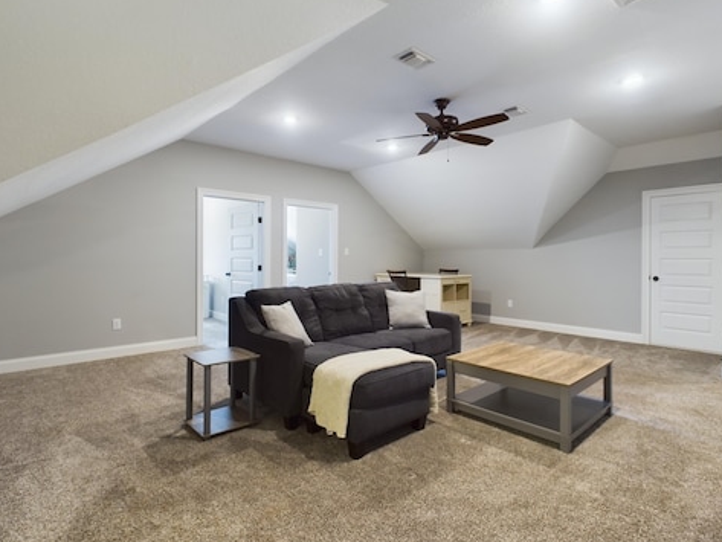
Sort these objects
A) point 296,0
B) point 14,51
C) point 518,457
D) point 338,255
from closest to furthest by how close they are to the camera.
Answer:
point 14,51
point 296,0
point 518,457
point 338,255

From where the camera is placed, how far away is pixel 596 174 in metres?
5.42

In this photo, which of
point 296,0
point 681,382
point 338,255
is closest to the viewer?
point 296,0

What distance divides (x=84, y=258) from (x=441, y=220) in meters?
5.02

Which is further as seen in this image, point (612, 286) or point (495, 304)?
point (495, 304)

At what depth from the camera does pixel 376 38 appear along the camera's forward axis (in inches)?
102

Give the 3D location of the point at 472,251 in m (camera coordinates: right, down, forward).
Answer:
(2.00, -0.38, 7.07)

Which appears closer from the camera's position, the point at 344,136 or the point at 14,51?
the point at 14,51

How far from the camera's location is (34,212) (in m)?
3.95

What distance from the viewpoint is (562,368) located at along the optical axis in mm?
2761

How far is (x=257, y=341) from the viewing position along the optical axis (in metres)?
2.94

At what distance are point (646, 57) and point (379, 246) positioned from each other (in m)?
4.77

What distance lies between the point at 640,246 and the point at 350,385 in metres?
4.86

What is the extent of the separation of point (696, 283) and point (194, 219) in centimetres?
626

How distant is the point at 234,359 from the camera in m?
2.62

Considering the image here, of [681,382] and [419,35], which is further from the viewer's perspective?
[681,382]

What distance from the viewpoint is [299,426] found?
276 centimetres

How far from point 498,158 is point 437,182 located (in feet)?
3.62

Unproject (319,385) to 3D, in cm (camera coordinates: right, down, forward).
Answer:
(-25, 69, 249)

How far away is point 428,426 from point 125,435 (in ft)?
6.40

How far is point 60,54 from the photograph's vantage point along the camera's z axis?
1.56m

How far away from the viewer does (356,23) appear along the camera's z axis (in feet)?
7.53

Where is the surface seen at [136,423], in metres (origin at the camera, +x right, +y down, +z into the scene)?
(-1.52, 1.02, 2.76)
